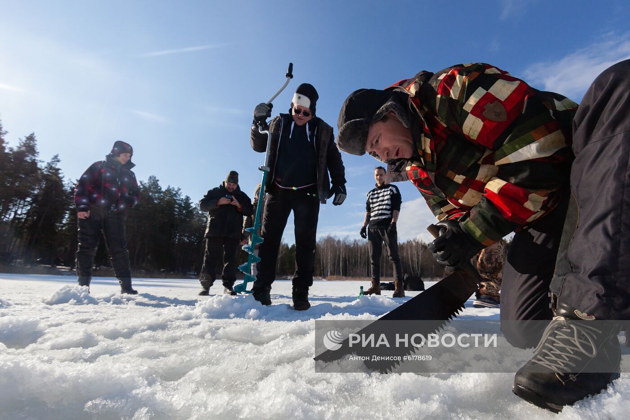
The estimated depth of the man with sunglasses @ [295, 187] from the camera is 2.90 m.
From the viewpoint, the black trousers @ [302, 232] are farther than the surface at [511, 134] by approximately 1.53 m.
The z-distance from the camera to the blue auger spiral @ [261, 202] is 3.16 m.
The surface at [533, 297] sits 1.66 m from the camera.
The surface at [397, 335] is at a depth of 1.49 m.
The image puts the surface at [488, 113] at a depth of 1.36 m.
